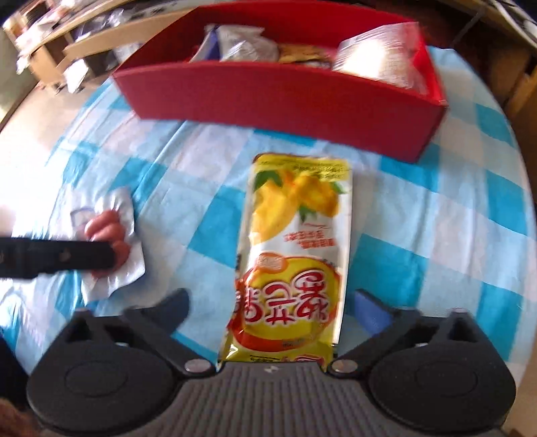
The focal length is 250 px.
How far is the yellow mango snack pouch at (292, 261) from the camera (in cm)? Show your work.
Physical size ≈ 6.6 cm
Edge pixels: (237, 252), (346, 270)
Size in pixels = √((346 - 237)² + (270 - 252)²) = 110 px
Depth = focal length × physical size / size in pixels = 250 × 6.6 / 110 = 15.0 cm
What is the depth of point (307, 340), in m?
0.12
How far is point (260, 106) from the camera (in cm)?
17.7
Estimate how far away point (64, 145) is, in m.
0.24
